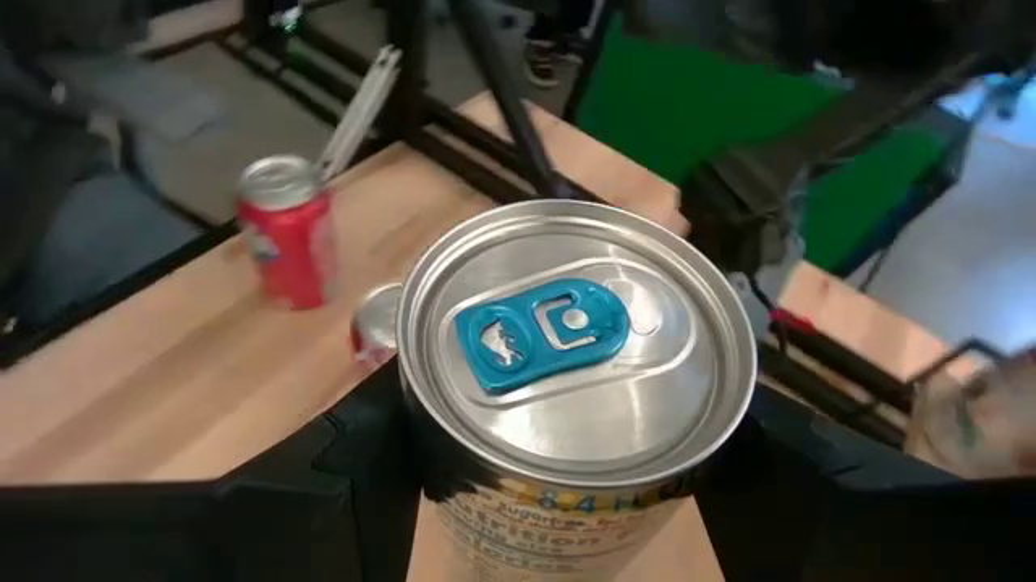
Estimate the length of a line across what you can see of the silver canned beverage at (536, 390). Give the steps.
True size ≈ 5.0 cm
Edge pixels: (403, 390), (753, 390)
Apparent size = 753 - 403 = 350 px
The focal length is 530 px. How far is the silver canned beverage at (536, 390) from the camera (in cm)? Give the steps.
Depth = focal length × true size / apparent size = 530 × 5.0 / 350 = 7.6 cm
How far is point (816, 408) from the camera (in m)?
0.483
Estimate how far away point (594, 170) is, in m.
0.643
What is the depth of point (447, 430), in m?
0.070
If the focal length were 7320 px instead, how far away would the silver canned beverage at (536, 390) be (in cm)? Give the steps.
Depth = focal length × true size / apparent size = 7320 × 5.0 / 350 = 104.6 cm
